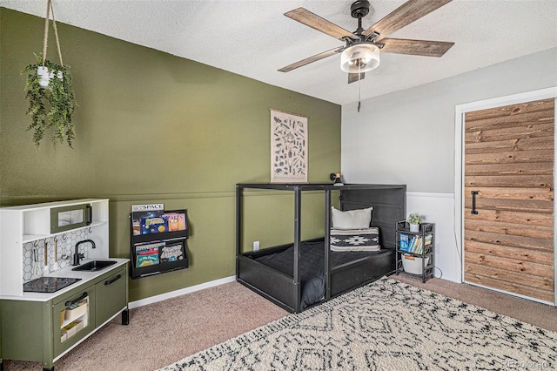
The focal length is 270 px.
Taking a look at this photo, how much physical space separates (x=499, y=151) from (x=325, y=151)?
2.07 meters

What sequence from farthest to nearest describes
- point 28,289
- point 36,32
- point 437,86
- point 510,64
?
point 437,86
point 510,64
point 36,32
point 28,289

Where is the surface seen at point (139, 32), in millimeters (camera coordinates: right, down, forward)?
(-1162, -1279, 2262)

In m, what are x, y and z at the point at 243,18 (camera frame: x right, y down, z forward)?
(-0.27, -1.26, 2.04)

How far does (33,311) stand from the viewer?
1.54 m

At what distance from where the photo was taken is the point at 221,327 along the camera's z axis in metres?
2.14

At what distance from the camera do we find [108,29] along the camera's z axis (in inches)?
87.2

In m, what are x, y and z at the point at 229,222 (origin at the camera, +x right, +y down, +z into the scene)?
(-0.56, 0.42, 3.09)

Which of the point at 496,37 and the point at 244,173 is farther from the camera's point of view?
the point at 244,173

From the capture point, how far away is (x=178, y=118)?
8.88 feet

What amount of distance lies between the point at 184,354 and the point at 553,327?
2.83 metres

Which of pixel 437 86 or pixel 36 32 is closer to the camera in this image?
pixel 36 32

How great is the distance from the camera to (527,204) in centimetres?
264

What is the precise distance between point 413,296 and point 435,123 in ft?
6.62

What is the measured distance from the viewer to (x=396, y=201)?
11.6 feet

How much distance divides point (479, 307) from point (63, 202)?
139 inches

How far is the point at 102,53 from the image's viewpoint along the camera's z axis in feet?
7.56

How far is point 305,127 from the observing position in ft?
12.6

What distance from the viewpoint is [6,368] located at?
1643 mm

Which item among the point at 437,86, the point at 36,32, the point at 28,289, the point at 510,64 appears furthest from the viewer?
the point at 437,86

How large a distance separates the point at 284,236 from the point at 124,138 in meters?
2.20

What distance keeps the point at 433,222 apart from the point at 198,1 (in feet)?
10.9
